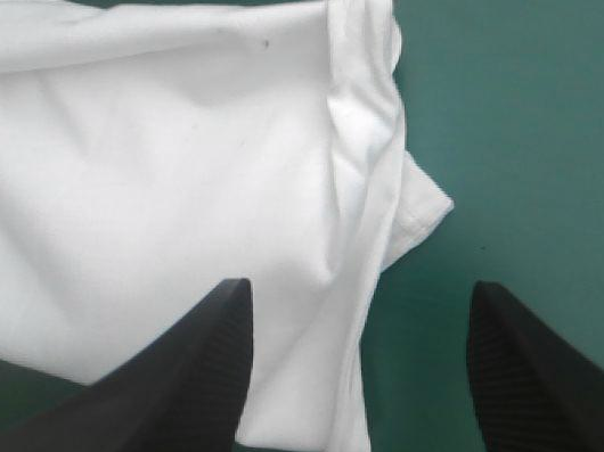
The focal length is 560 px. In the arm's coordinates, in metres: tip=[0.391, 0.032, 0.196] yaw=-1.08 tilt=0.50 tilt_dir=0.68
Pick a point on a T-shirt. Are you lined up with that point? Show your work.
T-shirt: pixel (181, 148)
Where the gripper would land: (383, 285)
Error right in the picture ≈ -0.090 m
Error up in the picture ≈ 0.057 m
Picture right, in the arm's axes = (cos(yaw), sin(yaw)) = (cos(-1.08), sin(-1.08)) = (0.471, -0.882)
Picture up, in the arm's axes = (-sin(yaw), cos(yaw)) = (0.882, 0.471)
Move = error right · picture right + error up · picture up = -0.090 · (0.471, -0.882) + 0.057 · (0.882, 0.471) = (0.008, 0.106) m
Target = tip + move = (0.391, 0.032) + (0.008, 0.106) = (0.399, 0.138) m
Length of the move = √(0.008² + 0.106²) = 0.106 m
Lined up (within 0.02 m)? 0.106 ≥ 0.02, so no
